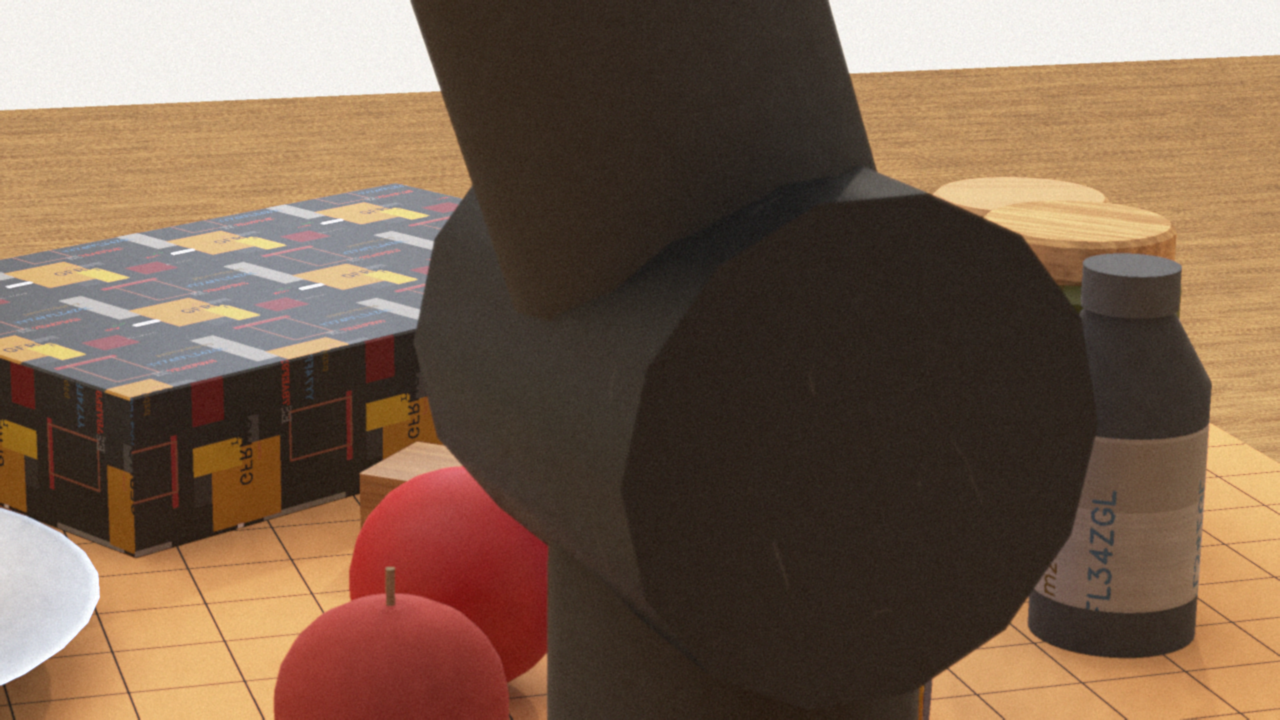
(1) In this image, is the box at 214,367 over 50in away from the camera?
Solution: No
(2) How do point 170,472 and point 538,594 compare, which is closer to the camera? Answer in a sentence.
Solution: Between point 170,472 and point 538,594, the one that comes first in depth is point 538,594.
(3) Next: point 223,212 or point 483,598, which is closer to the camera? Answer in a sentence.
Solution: In this photo, of point 223,212 and point 483,598, the one closer to the camera is point 483,598.
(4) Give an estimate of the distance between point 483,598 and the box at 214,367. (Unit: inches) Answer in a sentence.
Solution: In the real scene, point 483,598 and the box at 214,367 are separated by 8.1in, point to point.
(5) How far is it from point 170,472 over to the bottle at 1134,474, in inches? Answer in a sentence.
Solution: Measured point to point, point 170,472 and the bottle at 1134,474 are 12.7in apart.
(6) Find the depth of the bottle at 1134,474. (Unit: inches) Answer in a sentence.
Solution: From where the picture was taken, the bottle at 1134,474 is about 35.7in away.
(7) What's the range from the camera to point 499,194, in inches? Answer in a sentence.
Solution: Seen from the camera, point 499,194 lies at a depth of 22.7in.
